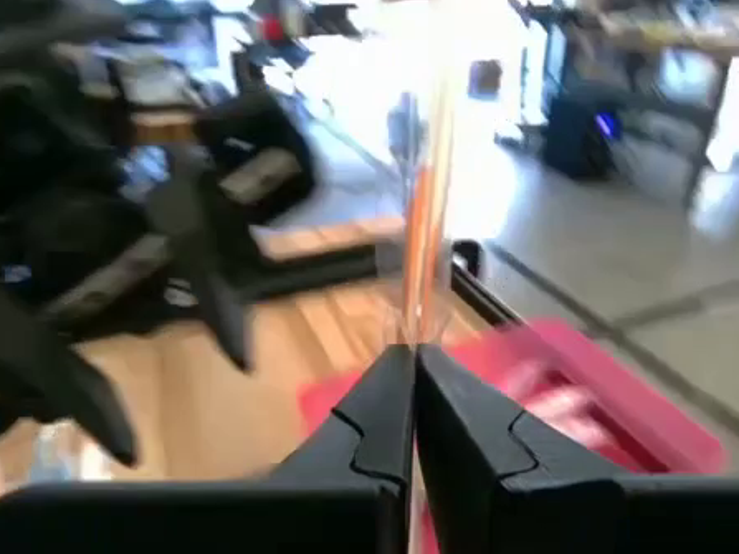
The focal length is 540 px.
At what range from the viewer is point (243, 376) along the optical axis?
530 mm

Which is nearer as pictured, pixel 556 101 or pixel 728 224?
pixel 728 224

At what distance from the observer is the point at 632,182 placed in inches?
133.49

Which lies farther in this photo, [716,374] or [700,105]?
[700,105]

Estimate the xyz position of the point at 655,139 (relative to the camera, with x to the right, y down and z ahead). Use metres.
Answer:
(1.721, -0.825, 3.212)

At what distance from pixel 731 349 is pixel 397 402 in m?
2.261

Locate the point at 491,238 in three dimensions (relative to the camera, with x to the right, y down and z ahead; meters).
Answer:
(0.630, -0.196, 2.776)

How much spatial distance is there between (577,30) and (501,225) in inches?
60.72

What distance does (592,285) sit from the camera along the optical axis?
91.53 inches

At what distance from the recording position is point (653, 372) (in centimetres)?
181.4

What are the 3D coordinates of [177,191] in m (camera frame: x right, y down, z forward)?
(-0.068, -0.030, 0.190)

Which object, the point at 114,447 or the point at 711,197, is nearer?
the point at 114,447

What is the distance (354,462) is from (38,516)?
0.034m

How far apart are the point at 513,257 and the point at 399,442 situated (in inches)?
102.70

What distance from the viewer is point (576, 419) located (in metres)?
0.433

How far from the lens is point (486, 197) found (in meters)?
3.282

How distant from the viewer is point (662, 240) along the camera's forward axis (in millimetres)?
2700

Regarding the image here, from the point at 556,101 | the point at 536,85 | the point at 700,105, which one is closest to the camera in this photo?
the point at 700,105

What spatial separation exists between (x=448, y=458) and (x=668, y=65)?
3592 mm

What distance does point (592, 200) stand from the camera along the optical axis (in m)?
3.163

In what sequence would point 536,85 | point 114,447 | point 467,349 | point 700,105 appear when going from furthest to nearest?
point 536,85 → point 700,105 → point 467,349 → point 114,447

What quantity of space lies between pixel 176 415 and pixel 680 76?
10.951ft

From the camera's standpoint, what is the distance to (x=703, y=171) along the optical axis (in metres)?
2.857
